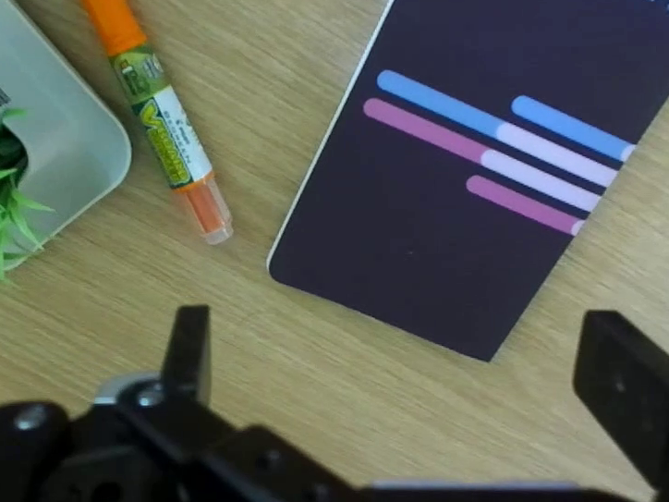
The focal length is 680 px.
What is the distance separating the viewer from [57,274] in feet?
1.113

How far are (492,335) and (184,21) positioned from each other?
0.214m

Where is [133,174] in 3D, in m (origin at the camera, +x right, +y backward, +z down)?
(-0.097, -0.320, -0.037)

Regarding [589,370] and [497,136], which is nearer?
[589,370]

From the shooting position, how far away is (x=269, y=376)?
0.372m

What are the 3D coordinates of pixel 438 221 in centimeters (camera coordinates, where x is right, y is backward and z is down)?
(4.9, -32.8, -1.4)

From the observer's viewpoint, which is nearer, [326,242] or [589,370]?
[589,370]

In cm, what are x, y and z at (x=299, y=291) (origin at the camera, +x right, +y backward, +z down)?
(-1.8, -35.0, 2.1)

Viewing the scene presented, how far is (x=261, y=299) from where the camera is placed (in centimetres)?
35.2

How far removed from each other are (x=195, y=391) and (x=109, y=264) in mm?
236

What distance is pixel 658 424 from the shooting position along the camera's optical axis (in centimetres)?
13.5

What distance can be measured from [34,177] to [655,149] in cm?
29.4

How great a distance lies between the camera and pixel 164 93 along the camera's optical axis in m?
0.290

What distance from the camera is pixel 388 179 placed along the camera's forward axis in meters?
0.318

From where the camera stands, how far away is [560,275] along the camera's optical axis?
356 millimetres

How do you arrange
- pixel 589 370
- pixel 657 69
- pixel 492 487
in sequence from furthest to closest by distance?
pixel 657 69, pixel 589 370, pixel 492 487

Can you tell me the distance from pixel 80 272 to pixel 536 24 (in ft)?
0.801

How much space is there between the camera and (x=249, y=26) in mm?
296

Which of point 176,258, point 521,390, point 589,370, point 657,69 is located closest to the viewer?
point 589,370

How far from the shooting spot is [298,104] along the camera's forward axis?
0.312m

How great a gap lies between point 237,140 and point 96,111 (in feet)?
0.216

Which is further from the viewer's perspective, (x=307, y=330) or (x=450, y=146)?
(x=307, y=330)

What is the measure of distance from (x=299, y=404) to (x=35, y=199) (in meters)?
0.179
